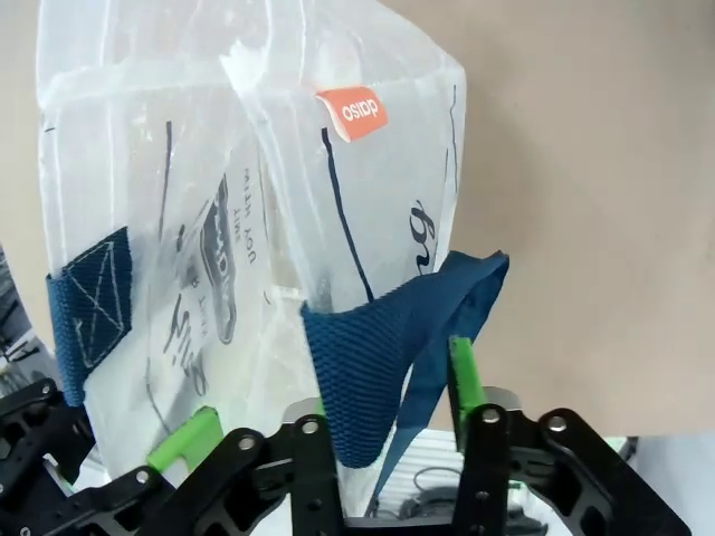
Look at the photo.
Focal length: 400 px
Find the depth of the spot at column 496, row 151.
Approximately 32.6 centimeters
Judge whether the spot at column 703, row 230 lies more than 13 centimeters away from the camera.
Yes
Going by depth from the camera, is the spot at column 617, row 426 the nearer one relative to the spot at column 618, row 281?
No
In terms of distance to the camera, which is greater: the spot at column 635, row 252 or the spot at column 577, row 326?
The spot at column 577, row 326
